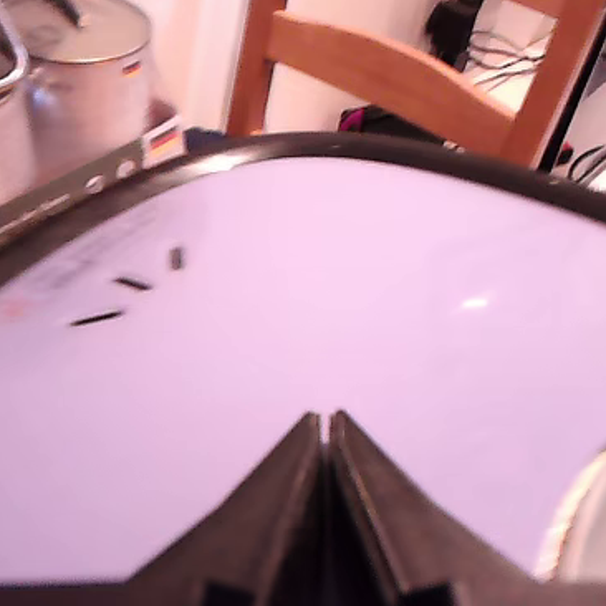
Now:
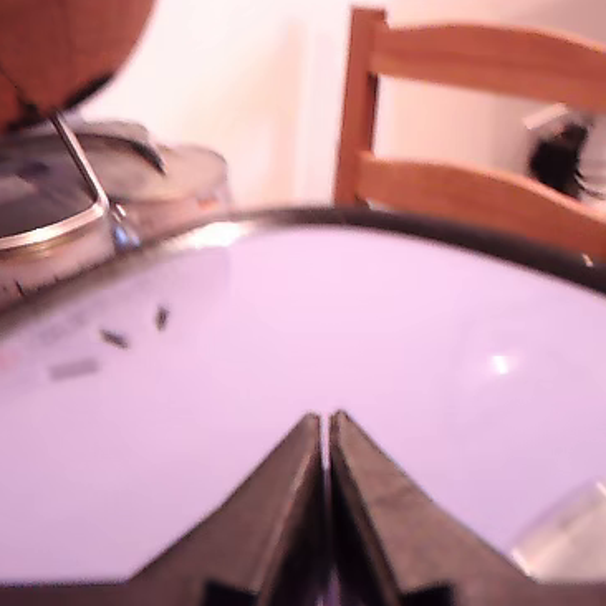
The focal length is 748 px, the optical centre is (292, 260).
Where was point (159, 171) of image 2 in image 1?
[74, 23]
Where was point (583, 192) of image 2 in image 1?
[472, 63]
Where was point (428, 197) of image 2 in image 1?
[339, 66]
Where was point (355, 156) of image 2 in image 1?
[268, 13]
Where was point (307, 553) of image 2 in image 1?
on the gripper
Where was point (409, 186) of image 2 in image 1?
[322, 51]
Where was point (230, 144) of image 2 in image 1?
out of view
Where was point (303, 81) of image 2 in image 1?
out of view
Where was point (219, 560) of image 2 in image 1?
on the gripper
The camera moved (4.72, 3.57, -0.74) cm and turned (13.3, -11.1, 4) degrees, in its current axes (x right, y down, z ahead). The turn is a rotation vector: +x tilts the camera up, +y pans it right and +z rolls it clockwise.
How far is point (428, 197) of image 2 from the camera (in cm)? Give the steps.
In image 1: (339, 66)
Lens distortion: small
Without the rotation = (339, 66) rotated by (-13.3, 11.1, -4) degrees = (477, 233)
Disparity in x = 477 - 428 = 49 px
Pixels from centre = 477 - 292 = 185 px
Depth = (focal length * move right - pixels from centre * move ahead) / disparity = (748 * 4.72 - 185 * (-0.74)) / 49 = (3530.56 - (-136.9)) / 49 = 3667.46 / 49 = 74.8 cm
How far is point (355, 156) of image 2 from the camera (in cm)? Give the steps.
In image 1: (268, 13)
Lens distortion: small
Without the rotation = (268, 13) rotated by (-13.3, 11.1, -4) degrees = (401, 191)
Disparity in x = 401 - 355 = 46 px
Pixels from centre = 401 - 292 = 109 px
Depth = (focal length * move right - pixels from centre * move ahead) / disparity = (748 * 4.72 - 109 * (-0.74)) / 46 = (3530.56 - (-80.66)) / 46 = 3611.22 / 46 = 78.5 cm
